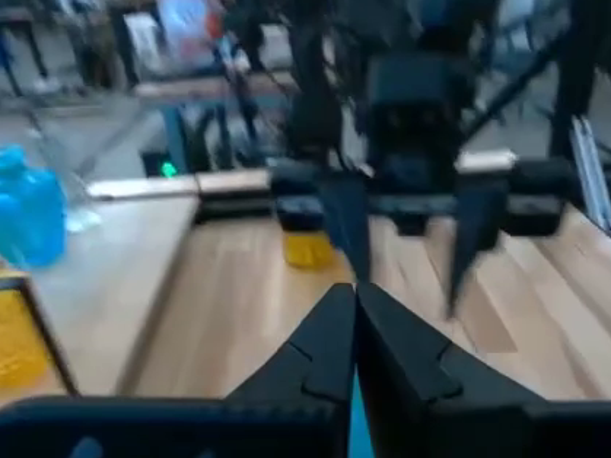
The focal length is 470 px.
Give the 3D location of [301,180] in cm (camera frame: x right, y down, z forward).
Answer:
(-0.3, -3.1, 30.2)

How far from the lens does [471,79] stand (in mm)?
258

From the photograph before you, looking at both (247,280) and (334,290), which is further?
(247,280)

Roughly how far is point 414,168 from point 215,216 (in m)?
0.464

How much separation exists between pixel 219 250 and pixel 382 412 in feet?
1.843

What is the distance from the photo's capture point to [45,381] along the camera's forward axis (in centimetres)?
38.0

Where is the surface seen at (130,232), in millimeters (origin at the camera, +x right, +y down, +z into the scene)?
(-219, 4, 595)

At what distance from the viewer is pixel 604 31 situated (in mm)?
572

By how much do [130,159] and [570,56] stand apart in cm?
312.6

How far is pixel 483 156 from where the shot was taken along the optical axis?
799 millimetres

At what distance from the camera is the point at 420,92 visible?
26.0 cm

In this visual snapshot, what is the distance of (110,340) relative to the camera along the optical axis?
419 millimetres

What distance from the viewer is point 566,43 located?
58.6 cm

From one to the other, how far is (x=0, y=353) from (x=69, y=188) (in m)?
0.265

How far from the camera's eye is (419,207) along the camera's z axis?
0.295 metres

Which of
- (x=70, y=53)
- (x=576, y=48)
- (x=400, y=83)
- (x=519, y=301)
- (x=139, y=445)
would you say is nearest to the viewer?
(x=139, y=445)

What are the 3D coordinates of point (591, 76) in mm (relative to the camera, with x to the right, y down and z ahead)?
(372, -198, 599)

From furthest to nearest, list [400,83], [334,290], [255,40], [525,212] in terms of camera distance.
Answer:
[255,40], [525,212], [400,83], [334,290]

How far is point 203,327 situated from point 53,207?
222mm

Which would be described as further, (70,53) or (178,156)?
(70,53)

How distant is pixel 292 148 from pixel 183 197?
170 mm

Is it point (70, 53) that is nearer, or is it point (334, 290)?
point (334, 290)

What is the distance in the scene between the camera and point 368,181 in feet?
0.977
